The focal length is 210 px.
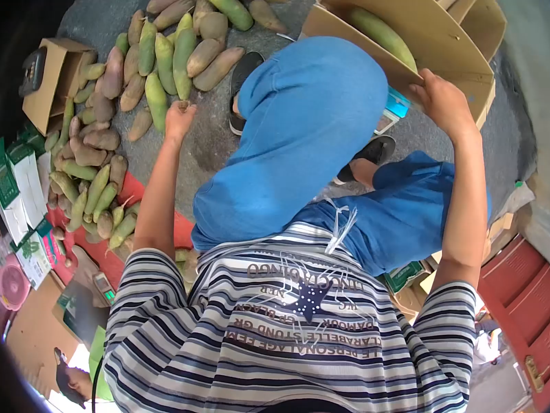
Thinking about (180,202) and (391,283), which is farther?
(180,202)

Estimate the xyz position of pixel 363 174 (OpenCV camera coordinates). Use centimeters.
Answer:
(23.7, -8.6, 52.7)

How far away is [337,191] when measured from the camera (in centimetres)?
51.2

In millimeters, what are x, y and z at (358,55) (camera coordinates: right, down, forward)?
(67, -128, 134)

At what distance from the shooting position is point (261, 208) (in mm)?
254

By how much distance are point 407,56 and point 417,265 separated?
636 mm

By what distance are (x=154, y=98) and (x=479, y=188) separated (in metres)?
0.751

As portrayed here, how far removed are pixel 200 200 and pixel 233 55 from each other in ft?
1.314

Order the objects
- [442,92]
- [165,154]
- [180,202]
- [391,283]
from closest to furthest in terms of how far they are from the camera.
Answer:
[442,92], [165,154], [391,283], [180,202]

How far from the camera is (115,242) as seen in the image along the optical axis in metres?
0.656

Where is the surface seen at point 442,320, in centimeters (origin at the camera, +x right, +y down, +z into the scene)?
(20.5, 14.7, 17.3)

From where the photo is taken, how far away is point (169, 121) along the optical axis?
1.257 ft

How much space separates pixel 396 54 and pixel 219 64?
432 mm

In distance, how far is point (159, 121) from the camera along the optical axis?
1.731ft

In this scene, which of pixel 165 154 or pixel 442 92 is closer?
pixel 442 92

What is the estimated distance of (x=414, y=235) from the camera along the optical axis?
30.2 centimetres

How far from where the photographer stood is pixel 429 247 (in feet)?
0.964

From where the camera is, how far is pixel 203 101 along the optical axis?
0.556 metres

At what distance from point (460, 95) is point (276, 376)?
0.395 meters

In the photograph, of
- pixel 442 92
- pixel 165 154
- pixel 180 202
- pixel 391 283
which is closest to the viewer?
pixel 442 92

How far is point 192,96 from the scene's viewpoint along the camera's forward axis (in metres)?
0.539

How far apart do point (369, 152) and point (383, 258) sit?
1.120ft
